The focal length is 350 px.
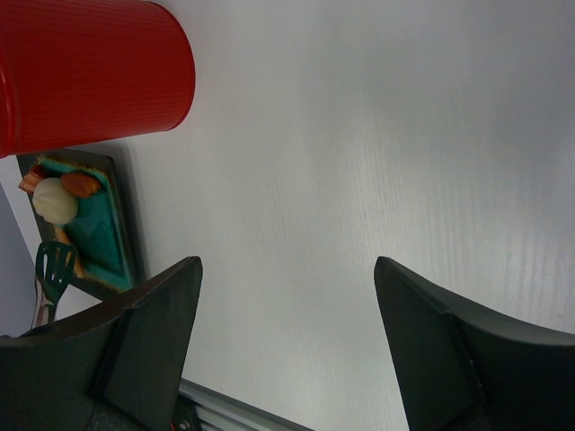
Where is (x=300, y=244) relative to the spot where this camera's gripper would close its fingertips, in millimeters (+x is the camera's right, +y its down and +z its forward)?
(9, 1, 136)

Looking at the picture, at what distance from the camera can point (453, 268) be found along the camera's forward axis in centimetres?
22.5

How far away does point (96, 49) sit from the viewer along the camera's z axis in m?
0.219

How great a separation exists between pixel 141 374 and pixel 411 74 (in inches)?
7.81

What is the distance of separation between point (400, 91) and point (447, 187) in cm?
6.4

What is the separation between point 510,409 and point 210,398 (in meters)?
0.452

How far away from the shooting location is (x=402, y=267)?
12.7cm

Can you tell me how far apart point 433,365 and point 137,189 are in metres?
0.359

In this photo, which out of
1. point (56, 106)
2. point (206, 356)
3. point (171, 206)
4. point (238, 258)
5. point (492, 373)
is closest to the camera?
point (492, 373)

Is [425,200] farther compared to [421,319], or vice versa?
[425,200]

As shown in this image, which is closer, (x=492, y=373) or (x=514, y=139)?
(x=492, y=373)

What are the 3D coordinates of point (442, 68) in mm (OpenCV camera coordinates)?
(83, -83, 192)

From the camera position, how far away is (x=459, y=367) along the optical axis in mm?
76

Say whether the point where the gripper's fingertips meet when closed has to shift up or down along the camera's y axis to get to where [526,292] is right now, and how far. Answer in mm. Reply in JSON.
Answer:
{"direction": "down", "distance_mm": 24}

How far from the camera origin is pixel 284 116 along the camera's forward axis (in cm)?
25.4

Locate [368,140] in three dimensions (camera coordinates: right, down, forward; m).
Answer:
(0.050, -0.051, 0.227)

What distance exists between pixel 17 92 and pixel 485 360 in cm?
24.3

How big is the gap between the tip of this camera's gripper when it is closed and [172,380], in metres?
0.061

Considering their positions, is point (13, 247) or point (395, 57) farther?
point (13, 247)

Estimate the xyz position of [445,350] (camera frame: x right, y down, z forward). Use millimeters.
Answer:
(37, 31, 83)

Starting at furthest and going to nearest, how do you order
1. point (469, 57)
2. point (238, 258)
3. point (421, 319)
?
1. point (238, 258)
2. point (469, 57)
3. point (421, 319)

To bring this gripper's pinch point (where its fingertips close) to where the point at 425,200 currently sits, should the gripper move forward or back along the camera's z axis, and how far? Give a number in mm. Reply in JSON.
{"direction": "forward", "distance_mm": 71}

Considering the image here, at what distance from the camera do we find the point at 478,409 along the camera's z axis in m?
0.069

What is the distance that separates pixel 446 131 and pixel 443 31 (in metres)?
0.053

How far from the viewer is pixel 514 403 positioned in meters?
0.060

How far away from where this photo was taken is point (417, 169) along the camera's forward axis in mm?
217

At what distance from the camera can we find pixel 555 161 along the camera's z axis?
179mm
